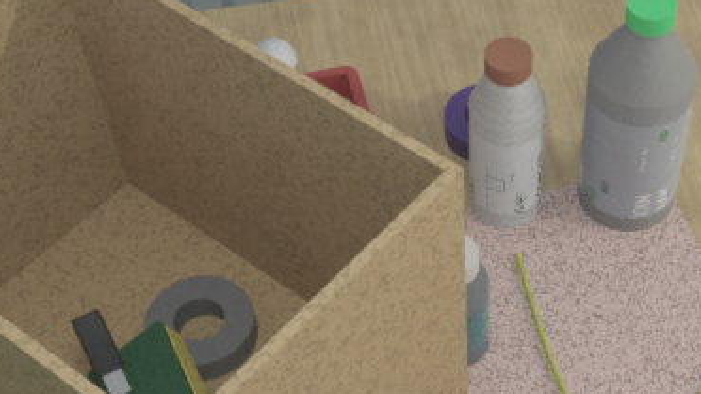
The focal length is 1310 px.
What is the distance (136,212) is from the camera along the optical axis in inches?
36.39

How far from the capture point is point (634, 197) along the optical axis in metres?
0.854

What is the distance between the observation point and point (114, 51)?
2.675 feet

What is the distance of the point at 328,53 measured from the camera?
1014mm

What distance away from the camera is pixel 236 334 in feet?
2.721

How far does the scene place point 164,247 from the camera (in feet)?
2.961

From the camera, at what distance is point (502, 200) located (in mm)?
871

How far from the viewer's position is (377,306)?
64.1 centimetres

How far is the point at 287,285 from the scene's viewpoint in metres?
0.870
